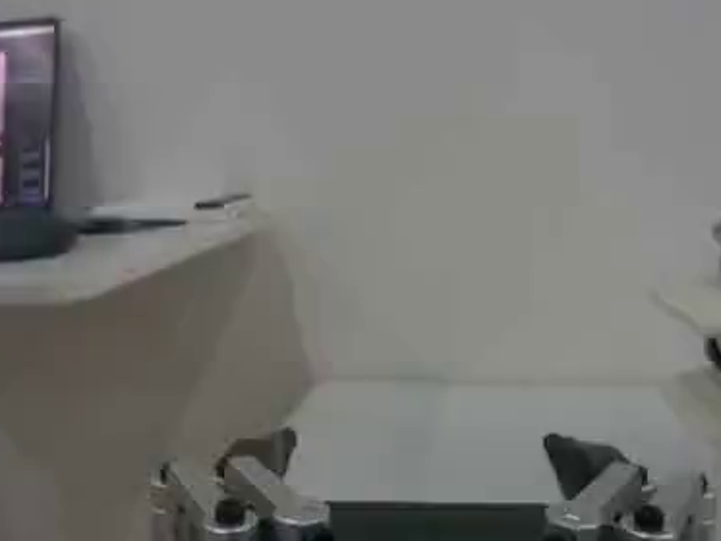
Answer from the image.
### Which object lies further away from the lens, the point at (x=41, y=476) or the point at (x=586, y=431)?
The point at (x=41, y=476).

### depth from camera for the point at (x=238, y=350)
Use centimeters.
Approx. 83.2 cm.

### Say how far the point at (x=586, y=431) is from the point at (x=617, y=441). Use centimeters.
Approx. 3.1 cm.

